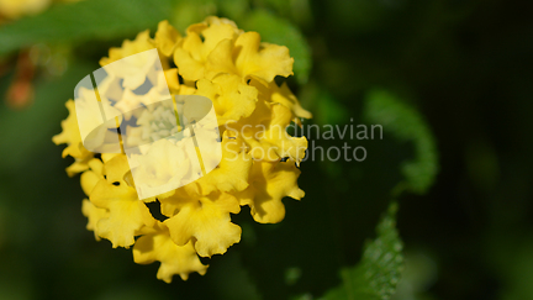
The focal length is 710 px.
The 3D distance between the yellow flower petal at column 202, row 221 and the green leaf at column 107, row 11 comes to 4.6 cm.
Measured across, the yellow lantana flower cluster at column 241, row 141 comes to 3.2 cm.
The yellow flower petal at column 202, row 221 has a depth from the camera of 8.7 cm.
